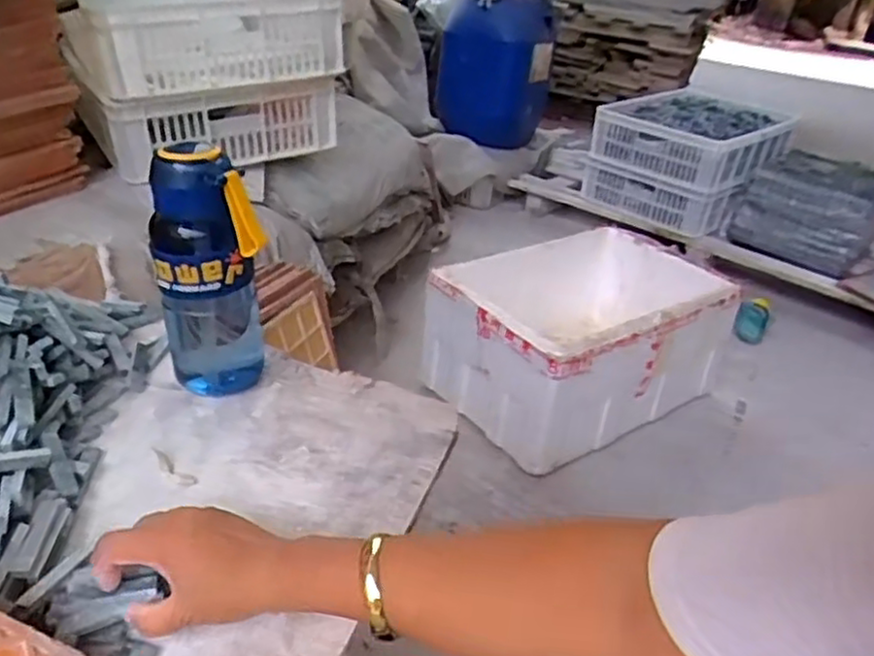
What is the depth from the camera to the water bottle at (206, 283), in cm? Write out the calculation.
Edges: (206, 142), (206, 395)
Physical size across the line of sight ≈ 22.1 cm
Size in the image = 395 − 142 = 253 px
Focal length ≈ 720 px
Distance = focal length × physical size ÷ size in the image = 720 × 22.1 ÷ 253 = 62.9 cm
